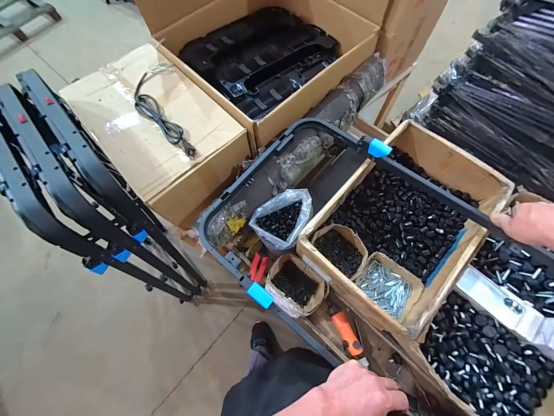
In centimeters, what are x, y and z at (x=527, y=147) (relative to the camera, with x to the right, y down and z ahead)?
(119.1, -28.7, 112.6)

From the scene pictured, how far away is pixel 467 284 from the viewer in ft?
2.12

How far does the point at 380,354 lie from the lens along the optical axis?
2.285 feet

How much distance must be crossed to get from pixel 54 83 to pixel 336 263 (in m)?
2.60

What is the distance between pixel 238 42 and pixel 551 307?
4.163 ft

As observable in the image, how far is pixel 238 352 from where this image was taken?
1.28 metres

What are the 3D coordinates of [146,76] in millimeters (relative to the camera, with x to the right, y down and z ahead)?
(-417, -421, 760)

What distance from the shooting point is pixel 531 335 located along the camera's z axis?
23.35 inches

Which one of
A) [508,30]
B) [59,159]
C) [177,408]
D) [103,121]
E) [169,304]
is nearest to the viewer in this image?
[59,159]

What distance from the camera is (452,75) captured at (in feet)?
3.89

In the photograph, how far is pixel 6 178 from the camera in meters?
0.46

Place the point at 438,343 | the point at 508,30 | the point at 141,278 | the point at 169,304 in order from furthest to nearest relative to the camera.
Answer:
the point at 169,304, the point at 508,30, the point at 141,278, the point at 438,343

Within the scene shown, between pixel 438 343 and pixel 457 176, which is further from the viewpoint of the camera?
pixel 457 176

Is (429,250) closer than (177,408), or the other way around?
(429,250)

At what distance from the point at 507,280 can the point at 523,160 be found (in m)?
0.87

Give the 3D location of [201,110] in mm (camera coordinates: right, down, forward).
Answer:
(-224, -288, 702)

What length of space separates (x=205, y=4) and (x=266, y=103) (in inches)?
15.50

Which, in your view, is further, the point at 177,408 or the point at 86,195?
the point at 177,408

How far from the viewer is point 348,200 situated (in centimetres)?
78.6

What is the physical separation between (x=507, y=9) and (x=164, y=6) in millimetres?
1275

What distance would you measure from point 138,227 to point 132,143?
0.790 feet

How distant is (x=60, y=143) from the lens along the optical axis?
493mm

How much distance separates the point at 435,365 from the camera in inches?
23.31
